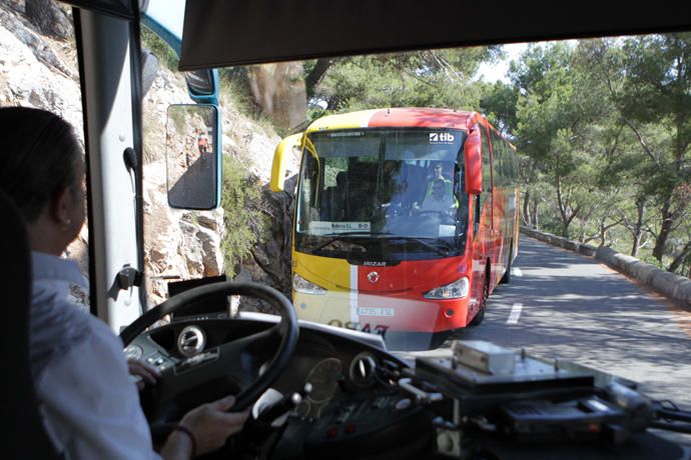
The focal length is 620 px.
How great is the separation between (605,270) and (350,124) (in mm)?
3828

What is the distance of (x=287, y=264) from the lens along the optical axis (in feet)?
29.6

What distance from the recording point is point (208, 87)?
3277 mm

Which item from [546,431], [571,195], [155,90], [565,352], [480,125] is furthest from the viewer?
[480,125]

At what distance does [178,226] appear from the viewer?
345 inches

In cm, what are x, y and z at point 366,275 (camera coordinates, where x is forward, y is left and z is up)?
(655, -22, -48)

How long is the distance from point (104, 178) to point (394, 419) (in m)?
2.04

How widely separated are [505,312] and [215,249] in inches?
215

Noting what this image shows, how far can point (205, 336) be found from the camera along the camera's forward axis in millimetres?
2357

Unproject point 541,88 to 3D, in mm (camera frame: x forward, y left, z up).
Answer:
(3404, -1083, 784)

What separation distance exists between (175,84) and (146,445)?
471 cm

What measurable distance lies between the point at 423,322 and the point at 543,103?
182cm

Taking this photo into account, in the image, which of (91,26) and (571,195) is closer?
(91,26)

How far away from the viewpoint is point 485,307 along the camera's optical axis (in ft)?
21.1

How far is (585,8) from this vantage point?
2418 millimetres

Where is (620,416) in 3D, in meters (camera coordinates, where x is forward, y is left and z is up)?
(1.53, -0.68, -0.46)

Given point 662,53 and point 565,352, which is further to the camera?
point 565,352

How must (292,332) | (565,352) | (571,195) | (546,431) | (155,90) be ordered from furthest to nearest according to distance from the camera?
(155,90), (571,195), (565,352), (292,332), (546,431)

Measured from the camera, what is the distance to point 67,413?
1094mm

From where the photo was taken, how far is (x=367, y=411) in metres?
1.82

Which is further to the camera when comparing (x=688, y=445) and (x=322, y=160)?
(x=322, y=160)

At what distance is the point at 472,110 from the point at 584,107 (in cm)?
321

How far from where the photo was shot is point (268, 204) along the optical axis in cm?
1108
